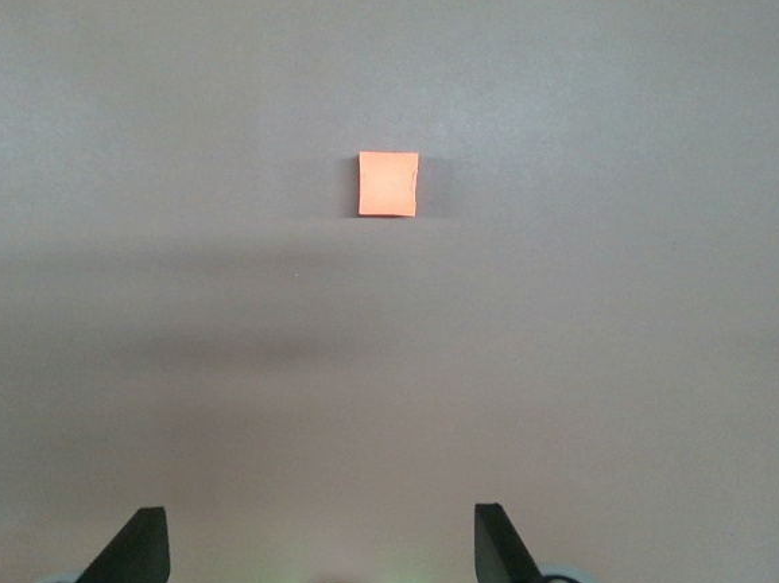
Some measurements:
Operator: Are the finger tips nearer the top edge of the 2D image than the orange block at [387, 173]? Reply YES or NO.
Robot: NO
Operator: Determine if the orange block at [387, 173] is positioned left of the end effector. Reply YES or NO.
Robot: NO
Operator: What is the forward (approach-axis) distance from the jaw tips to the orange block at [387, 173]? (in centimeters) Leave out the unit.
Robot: 39.5
